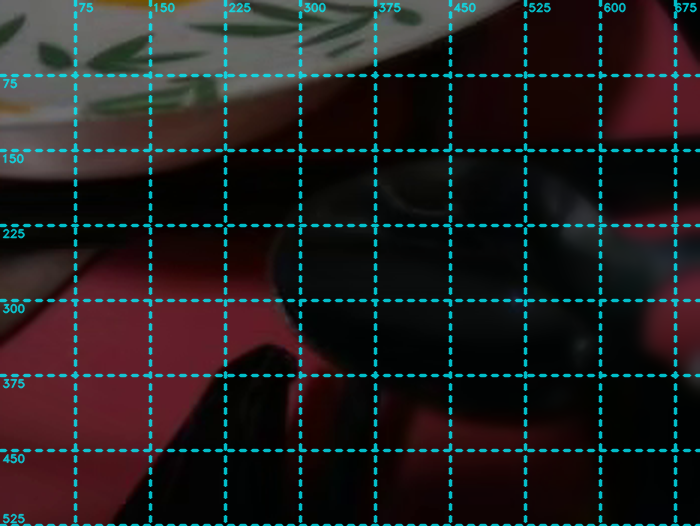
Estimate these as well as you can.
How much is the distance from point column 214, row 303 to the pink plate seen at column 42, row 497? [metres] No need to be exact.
The direct distance between point column 214, row 303 and the pink plate seen at column 42, row 497 works out to 0.04 m.
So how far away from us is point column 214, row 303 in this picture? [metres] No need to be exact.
The z-distance from the camera to point column 214, row 303 is 0.14 m.
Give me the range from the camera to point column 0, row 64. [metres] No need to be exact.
In this image, the depth of point column 0, row 64 is roughly 0.11 m.
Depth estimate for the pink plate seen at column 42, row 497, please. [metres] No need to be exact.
The distance between the lens and the pink plate seen at column 42, row 497 is 0.12 m.
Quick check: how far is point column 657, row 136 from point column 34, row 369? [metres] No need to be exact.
As the crow flies, point column 657, row 136 to point column 34, row 369 is 0.12 m.
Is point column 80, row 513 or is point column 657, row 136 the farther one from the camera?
Given point column 80, row 513 and point column 657, row 136, the farther one from the lens is point column 657, row 136.
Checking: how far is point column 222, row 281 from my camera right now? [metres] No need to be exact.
Point column 222, row 281 appears at a camera distance of 0.14 m.
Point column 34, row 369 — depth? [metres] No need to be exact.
Point column 34, row 369 appears at a camera distance of 0.13 m.
